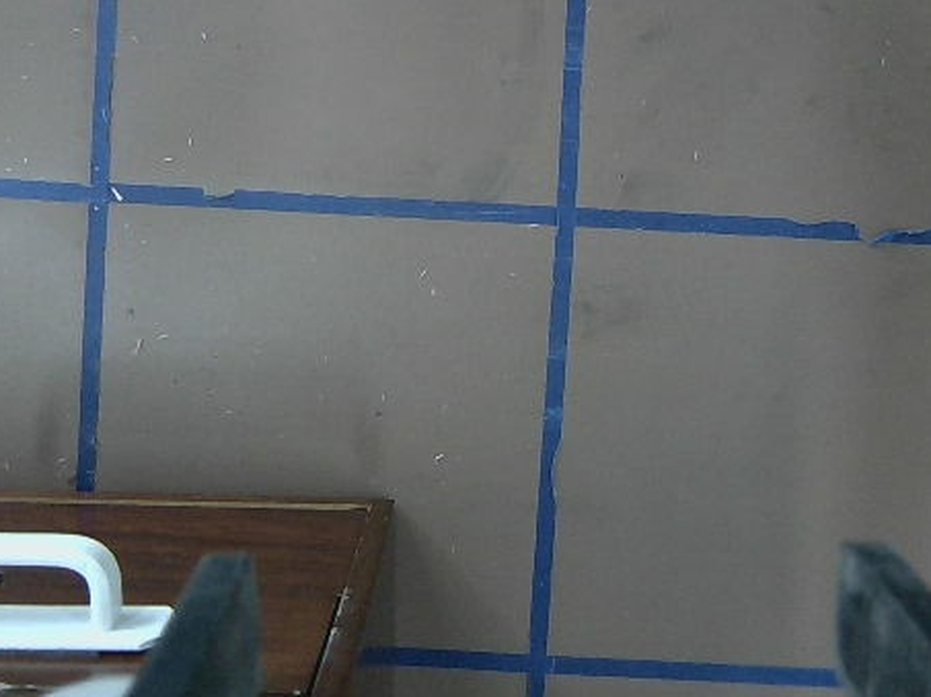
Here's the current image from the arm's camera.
offset from gripper axis to the drawer seen at 305,576 (inches; positive means right and up): (-3.3, -4.7)
TCP to the drawer seen at 305,576 along tool axis (inches): 9.5
